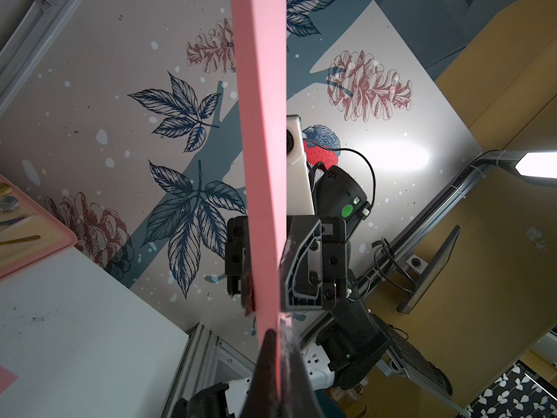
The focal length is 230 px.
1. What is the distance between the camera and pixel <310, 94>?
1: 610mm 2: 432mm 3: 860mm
1
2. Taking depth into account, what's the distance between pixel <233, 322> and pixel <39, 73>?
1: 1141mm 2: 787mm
2
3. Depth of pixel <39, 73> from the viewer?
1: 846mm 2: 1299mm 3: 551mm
3
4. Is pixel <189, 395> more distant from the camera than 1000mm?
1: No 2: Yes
1
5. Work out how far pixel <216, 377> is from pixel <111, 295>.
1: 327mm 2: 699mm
1
